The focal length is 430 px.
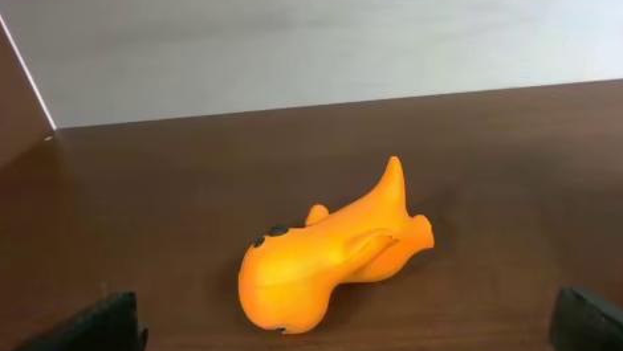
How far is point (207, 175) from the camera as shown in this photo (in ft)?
1.693

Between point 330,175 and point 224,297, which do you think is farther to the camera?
point 330,175

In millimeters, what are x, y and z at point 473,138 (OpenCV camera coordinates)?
(187, -43, 478)

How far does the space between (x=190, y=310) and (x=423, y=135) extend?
31.5 centimetres

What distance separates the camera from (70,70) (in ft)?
2.229

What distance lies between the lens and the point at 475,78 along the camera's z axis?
1.892 feet

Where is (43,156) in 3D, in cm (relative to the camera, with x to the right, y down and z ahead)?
(-38.2, -2.7, 65.0)

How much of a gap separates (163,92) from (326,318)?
48.9 centimetres

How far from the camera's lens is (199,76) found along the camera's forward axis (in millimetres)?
647

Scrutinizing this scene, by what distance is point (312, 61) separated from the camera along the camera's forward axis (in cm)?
60.5

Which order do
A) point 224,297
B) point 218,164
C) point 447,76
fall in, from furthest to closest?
point 447,76 → point 218,164 → point 224,297

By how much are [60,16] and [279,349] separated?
23.24 inches

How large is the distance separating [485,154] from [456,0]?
8.61 inches

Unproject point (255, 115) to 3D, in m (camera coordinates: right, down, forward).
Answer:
(-0.081, -0.088, 0.641)

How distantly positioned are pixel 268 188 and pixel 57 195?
10.41 inches

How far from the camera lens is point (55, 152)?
652 mm

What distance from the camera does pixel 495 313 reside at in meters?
0.282

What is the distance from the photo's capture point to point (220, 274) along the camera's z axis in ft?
1.206

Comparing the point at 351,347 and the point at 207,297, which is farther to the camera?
the point at 207,297

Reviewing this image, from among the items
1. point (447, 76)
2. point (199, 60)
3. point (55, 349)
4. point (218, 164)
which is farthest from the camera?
point (199, 60)

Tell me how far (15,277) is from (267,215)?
0.231 metres

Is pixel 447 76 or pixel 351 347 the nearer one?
pixel 351 347

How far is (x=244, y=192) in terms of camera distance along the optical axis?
467mm
